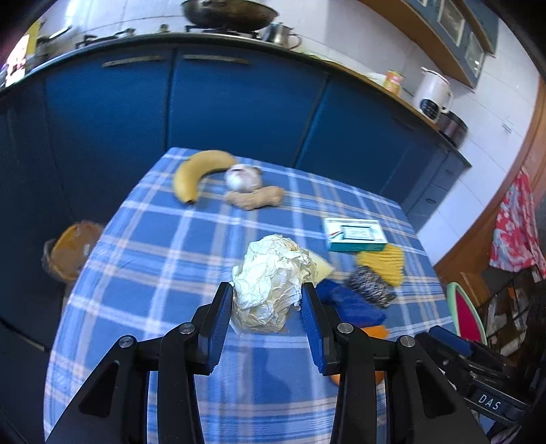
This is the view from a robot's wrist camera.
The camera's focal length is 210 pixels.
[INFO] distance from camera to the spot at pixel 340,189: 16.3 inches
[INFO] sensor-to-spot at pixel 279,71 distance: 15.6 inches
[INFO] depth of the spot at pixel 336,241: 10.7 inches
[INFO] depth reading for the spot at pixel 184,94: 15.0 inches
